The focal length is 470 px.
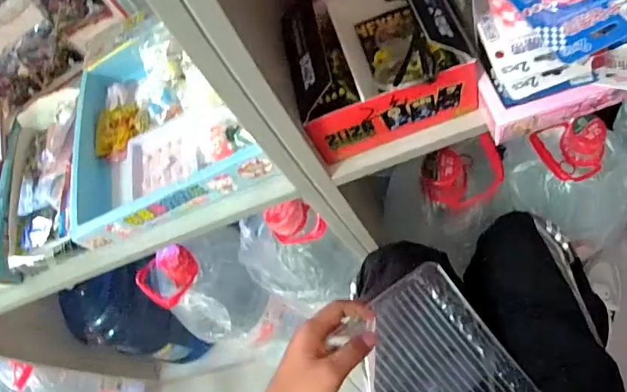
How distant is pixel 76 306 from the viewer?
32.20 inches

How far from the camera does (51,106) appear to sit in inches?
20.48

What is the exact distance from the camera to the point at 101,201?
0.486 meters

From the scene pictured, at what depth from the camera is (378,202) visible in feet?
2.757

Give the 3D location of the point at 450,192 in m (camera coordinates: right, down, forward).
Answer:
(0.212, -0.005, 0.698)

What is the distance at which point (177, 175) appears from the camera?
450 mm

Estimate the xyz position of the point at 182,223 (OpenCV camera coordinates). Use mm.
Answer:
(-133, 28, 453)

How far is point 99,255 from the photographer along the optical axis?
1.572ft

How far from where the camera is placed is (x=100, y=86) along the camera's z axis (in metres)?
0.531

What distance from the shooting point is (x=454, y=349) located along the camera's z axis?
0.503m

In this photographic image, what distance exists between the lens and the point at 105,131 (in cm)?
51.1

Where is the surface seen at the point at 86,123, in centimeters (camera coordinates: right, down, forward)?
(-27.7, -7.8, 50.2)

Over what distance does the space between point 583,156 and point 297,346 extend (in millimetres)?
523
